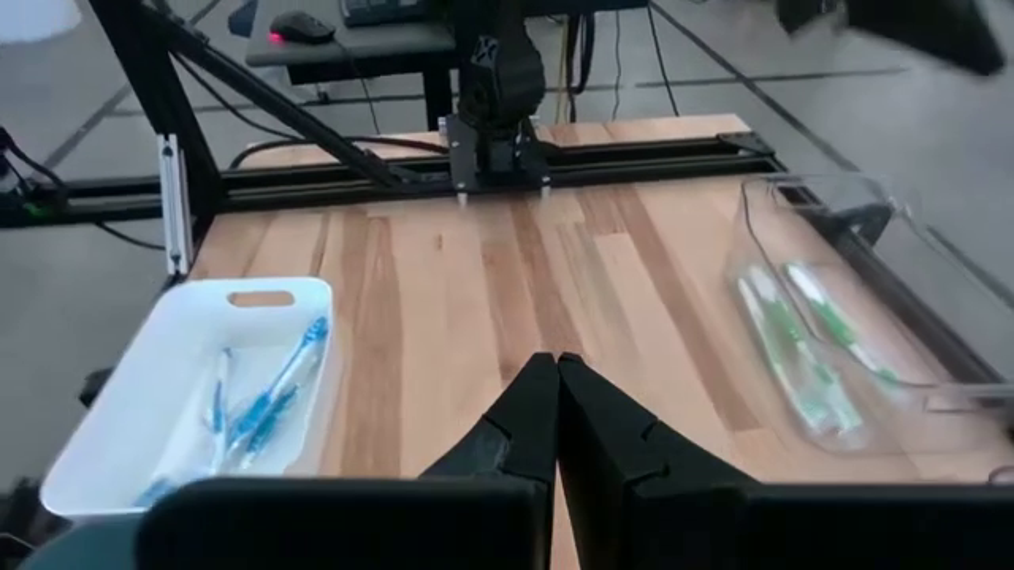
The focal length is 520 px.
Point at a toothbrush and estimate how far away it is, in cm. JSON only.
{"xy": [846, 414], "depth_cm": 41.3}
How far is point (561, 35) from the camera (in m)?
1.408
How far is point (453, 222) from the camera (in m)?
0.626
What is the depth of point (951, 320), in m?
0.486
